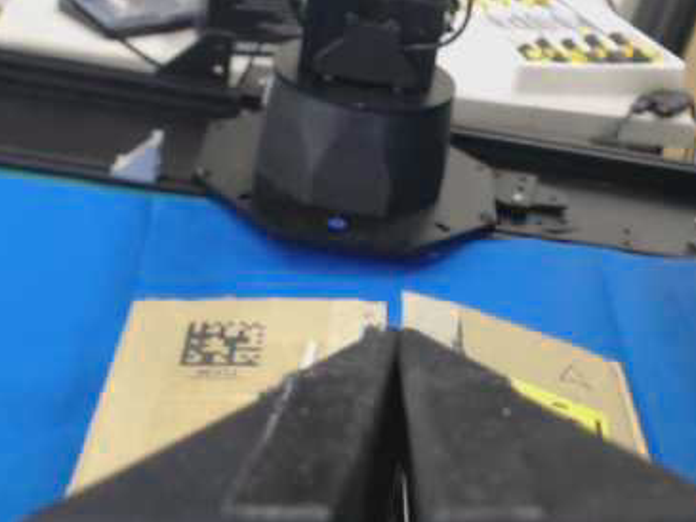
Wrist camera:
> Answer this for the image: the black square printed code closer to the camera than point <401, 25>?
Yes
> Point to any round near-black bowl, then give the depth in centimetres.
Can't see any round near-black bowl
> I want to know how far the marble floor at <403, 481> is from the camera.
Marble floor not visible
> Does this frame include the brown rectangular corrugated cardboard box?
Yes
